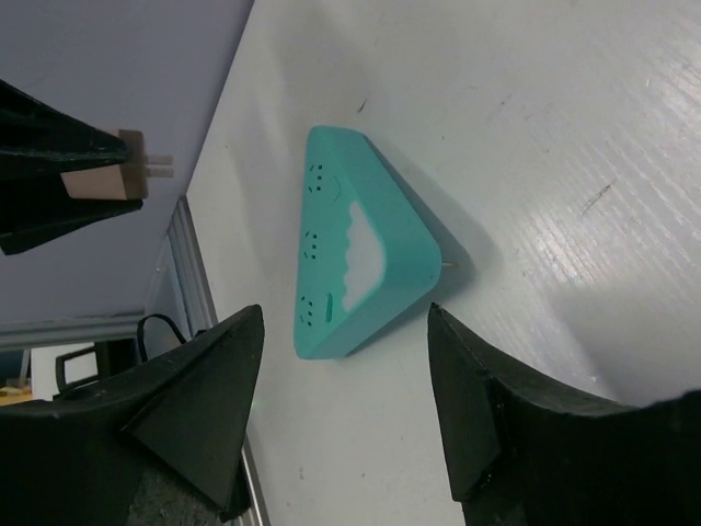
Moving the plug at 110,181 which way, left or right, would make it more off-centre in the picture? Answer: Left.
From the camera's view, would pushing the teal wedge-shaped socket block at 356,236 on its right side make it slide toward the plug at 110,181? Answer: Yes.
